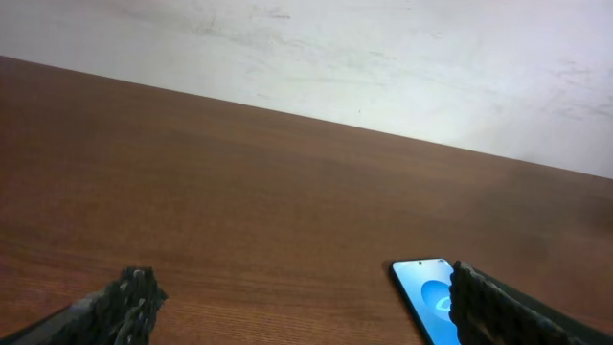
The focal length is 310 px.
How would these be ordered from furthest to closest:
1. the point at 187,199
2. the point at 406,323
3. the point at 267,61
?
the point at 267,61, the point at 187,199, the point at 406,323

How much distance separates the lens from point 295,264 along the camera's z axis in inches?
12.33

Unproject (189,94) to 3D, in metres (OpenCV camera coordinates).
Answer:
(-0.227, -0.152, 0.596)

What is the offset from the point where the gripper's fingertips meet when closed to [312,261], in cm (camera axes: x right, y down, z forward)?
(0.6, 5.7, 22.6)

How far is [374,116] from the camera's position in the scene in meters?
0.622

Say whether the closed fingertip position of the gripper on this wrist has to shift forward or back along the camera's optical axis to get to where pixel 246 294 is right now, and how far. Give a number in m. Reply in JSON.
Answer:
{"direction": "forward", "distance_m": 0.179}

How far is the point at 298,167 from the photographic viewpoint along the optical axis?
1.521 feet

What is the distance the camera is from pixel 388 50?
1.814ft

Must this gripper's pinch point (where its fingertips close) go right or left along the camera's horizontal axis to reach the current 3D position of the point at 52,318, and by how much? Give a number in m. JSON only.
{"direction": "left", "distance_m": 0.050}

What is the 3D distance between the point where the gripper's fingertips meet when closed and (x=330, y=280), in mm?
224

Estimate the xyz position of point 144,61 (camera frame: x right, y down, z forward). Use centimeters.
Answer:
(-30.1, -20.6, 57.0)

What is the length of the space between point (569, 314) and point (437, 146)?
370 mm

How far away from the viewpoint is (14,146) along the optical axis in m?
0.370

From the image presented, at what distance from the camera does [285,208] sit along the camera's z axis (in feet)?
1.251

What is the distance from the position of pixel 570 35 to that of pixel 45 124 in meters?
0.840

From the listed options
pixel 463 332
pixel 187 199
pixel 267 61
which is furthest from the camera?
pixel 267 61

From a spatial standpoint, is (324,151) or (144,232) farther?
(324,151)

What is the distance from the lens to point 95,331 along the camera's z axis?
0.221ft

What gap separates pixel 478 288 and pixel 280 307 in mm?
220

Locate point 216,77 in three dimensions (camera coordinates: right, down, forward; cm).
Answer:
(-17.0, -18.1, 58.4)

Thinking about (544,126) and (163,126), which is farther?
(544,126)

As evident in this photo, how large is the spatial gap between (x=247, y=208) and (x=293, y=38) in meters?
0.334

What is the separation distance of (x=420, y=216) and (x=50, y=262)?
0.408 metres

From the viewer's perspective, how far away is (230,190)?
15.24 inches

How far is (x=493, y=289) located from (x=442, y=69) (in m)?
0.578

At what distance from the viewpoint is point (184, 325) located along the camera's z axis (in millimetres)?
241

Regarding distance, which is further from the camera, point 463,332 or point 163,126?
point 163,126
